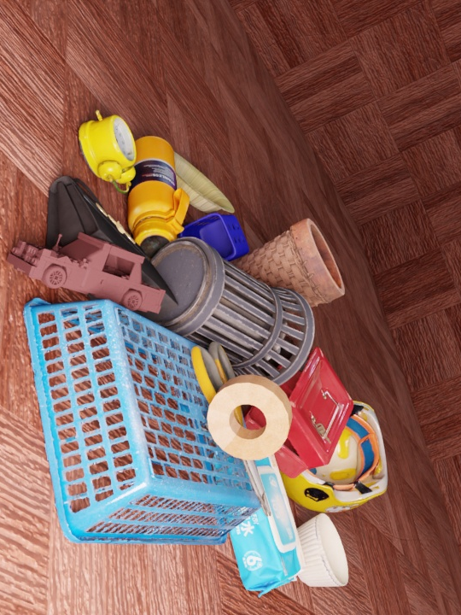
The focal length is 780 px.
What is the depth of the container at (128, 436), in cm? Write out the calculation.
Opposite edges: (111, 301), (111, 543)
True span across the line of sight ≈ 27.9 cm
Span in the image = 543 - 301 = 242 px
Depth = focal length · true span / span in the image = 780 · 27.9 / 242 = 89.9 cm
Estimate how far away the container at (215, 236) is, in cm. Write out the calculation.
Opposite edges: (188, 223), (247, 253)
True span across the line of sight ≈ 11.8 cm
Span in the image = √((247 - 188)² + (253 - 223)²) = 66 px
Depth = focal length · true span / span in the image = 780 · 11.8 / 66 = 139.5 cm
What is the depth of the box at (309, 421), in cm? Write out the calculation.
Opposite edges: (246, 427), (324, 355)
True span across the line of sight ≈ 16.2 cm
Span in the image = √((324 - 246)² + (427 - 355)²) = 106 px
Depth = focal length · true span / span in the image = 780 · 16.2 / 106 = 119.2 cm
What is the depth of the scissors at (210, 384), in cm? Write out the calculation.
Opposite edges: (205, 348), (265, 514)
True span across the line of sight ≈ 21.6 cm
Span in the image = √((265 - 205)² + (514 - 348)²) = 177 px
Depth = focal length · true span / span in the image = 780 · 21.6 / 177 = 95.2 cm
